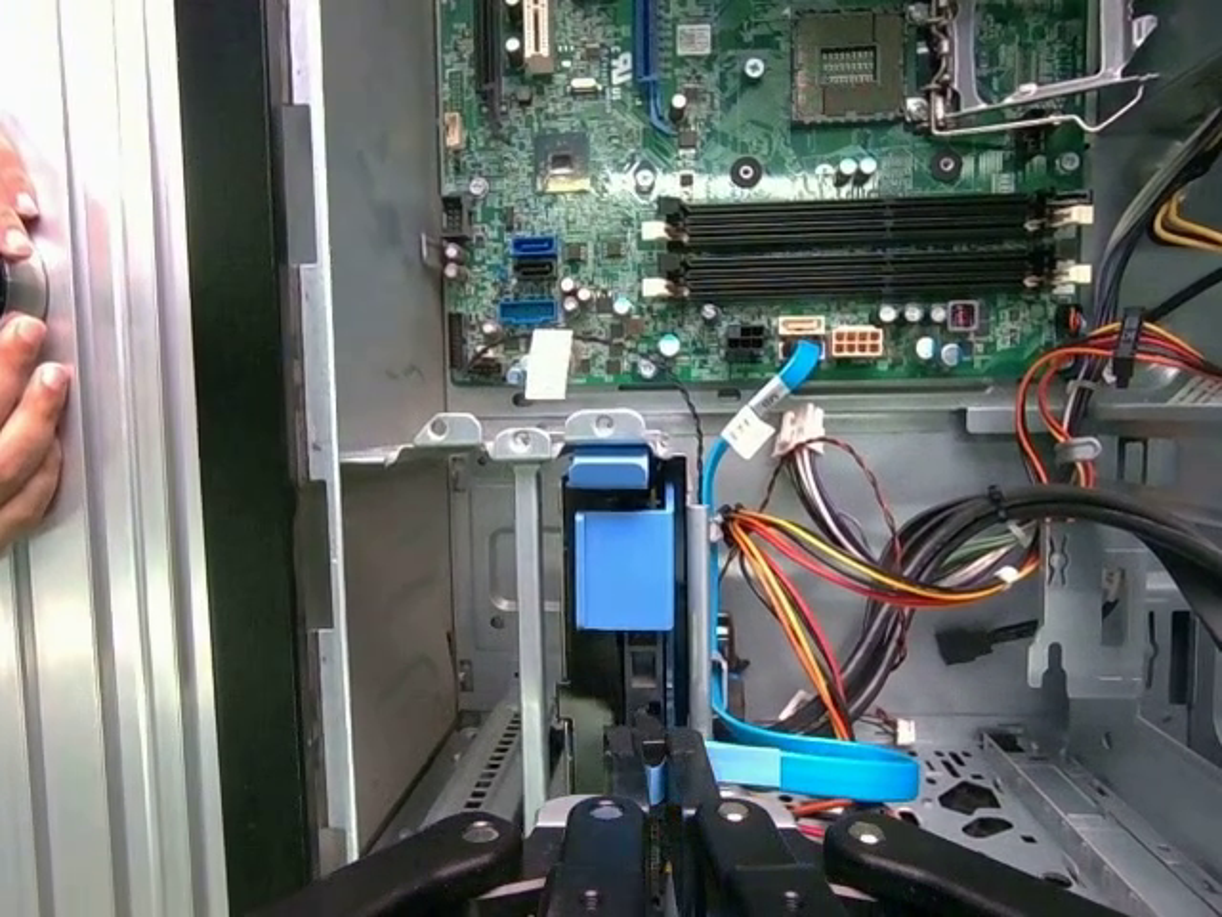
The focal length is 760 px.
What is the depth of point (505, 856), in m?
0.101
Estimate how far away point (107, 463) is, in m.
0.343
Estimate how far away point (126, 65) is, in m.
0.327
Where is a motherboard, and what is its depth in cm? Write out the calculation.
Pixel: (701, 186)
Opposite edges: (443, 192), (1079, 192)
Apparent size = 1079 − 443 = 636 px
True size ≈ 23.8 cm
Depth = focal length × true size / apparent size = 760 × 23.8 / 636 = 28.4 cm
